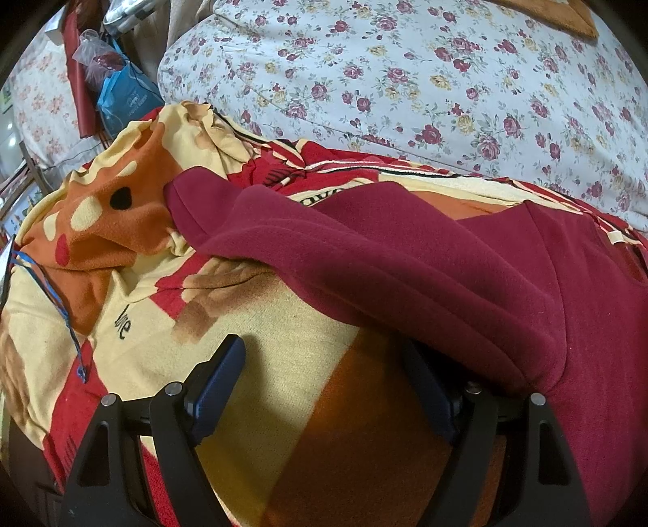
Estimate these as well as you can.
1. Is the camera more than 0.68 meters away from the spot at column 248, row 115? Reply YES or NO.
NO
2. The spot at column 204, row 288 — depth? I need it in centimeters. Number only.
16.9
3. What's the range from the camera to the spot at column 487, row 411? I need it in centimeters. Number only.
5.5
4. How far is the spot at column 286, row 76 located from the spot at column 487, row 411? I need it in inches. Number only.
17.0
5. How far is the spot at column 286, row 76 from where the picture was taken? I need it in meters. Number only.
0.294
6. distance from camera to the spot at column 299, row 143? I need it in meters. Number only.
0.318
